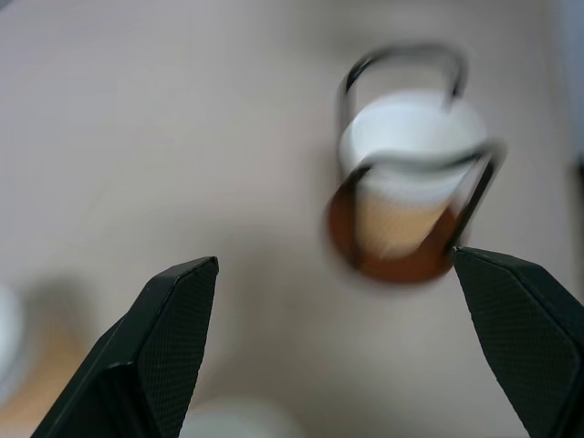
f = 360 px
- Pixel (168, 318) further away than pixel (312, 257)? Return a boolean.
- false
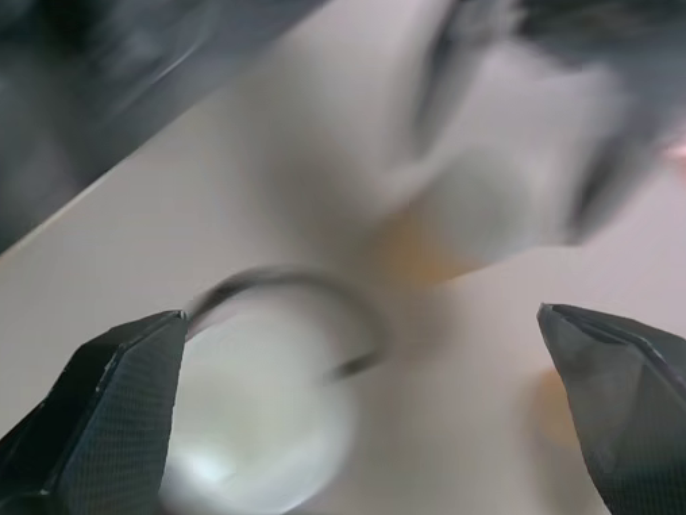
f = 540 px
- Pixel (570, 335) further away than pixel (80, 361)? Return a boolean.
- true
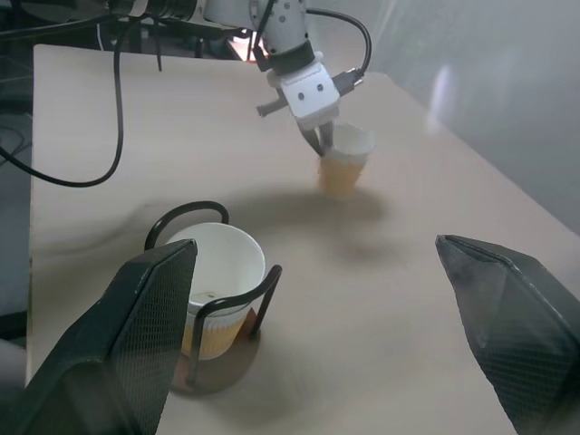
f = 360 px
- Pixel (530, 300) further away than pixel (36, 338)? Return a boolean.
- false
